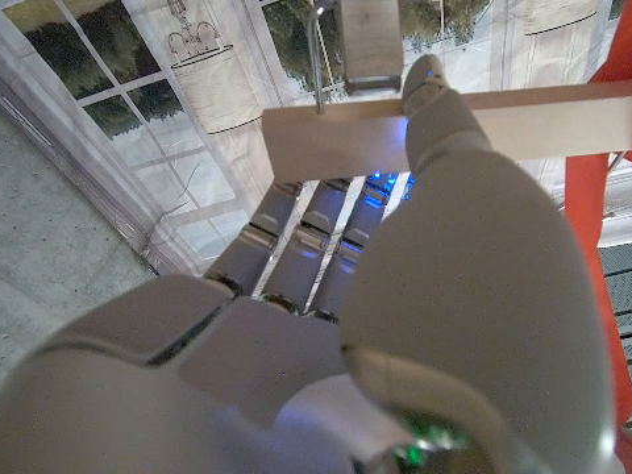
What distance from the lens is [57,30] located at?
1.663ft

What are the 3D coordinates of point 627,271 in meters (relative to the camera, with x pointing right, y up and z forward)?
(1.641, -0.169, 1.335)

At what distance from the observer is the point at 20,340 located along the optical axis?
0.566 m

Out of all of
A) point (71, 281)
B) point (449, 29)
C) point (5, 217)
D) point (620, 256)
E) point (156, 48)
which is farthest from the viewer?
point (620, 256)

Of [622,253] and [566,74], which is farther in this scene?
[622,253]

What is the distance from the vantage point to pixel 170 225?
732mm

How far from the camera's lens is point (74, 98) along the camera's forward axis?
56.8cm

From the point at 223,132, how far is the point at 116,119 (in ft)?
0.605

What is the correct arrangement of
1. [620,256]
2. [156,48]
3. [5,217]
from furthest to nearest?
[620,256], [5,217], [156,48]

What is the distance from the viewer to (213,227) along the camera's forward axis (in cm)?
72.7

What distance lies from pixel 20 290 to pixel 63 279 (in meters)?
0.074

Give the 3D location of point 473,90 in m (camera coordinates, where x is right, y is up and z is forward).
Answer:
(0.285, 0.245, 0.504)

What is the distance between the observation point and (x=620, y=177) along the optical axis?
1.915 ft

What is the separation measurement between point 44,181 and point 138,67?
328mm

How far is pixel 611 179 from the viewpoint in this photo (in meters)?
0.588

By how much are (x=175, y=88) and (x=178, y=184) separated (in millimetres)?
185

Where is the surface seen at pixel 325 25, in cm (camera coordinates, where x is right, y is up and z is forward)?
(1.8, 30.5, 47.1)

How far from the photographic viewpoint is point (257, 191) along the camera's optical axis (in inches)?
26.00

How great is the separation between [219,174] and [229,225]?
0.126 meters

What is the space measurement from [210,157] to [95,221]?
34.2 centimetres

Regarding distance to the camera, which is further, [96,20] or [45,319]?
[45,319]

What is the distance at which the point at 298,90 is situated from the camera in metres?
0.529

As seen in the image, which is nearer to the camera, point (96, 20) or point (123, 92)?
point (96, 20)
